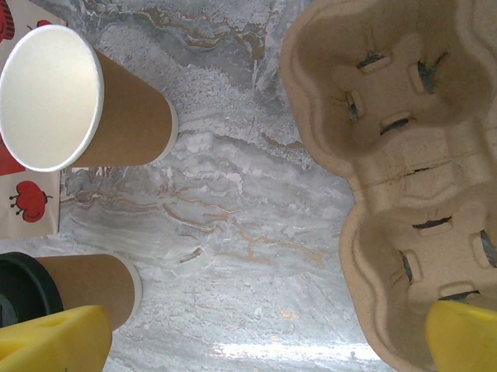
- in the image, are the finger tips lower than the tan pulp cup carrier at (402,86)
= yes
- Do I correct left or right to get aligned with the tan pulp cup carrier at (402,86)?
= right
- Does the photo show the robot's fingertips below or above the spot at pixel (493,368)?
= above
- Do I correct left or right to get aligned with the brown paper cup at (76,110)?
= left
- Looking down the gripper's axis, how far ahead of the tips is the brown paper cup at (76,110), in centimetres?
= 18.3
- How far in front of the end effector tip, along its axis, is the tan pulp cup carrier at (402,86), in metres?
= 0.140
